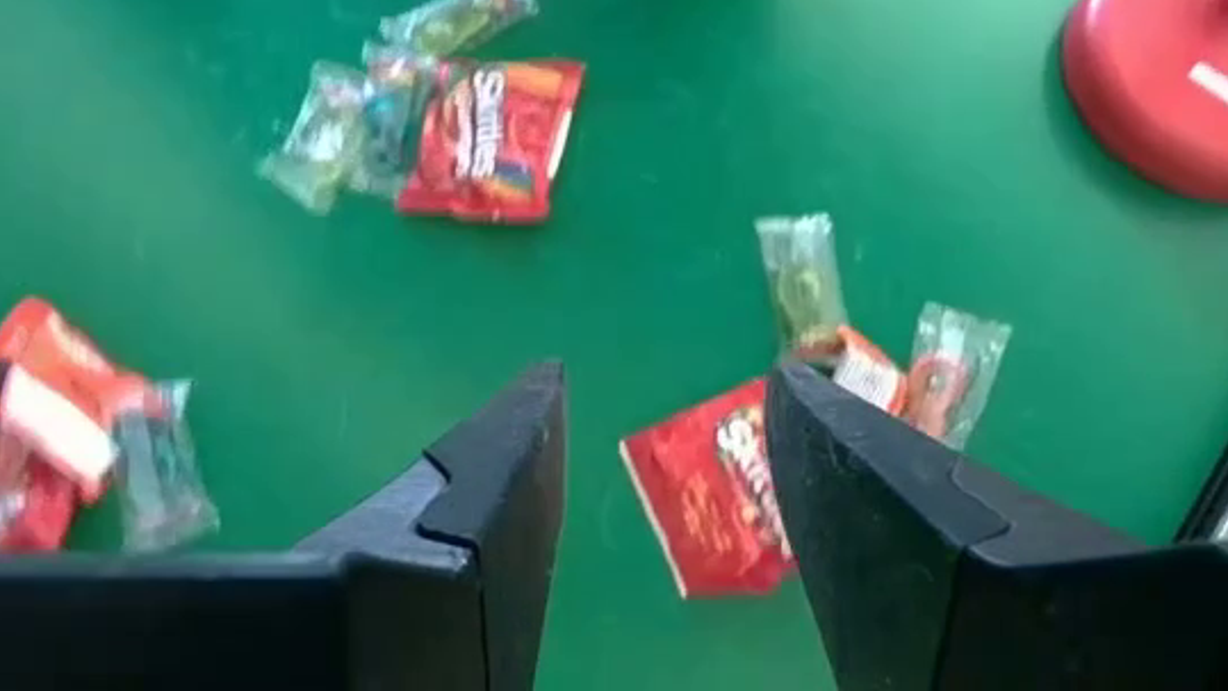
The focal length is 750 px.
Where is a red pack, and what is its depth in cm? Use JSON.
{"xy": [696, 459], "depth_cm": 32.0}
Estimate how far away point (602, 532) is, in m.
0.317
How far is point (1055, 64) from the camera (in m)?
0.388
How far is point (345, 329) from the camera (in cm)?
34.8
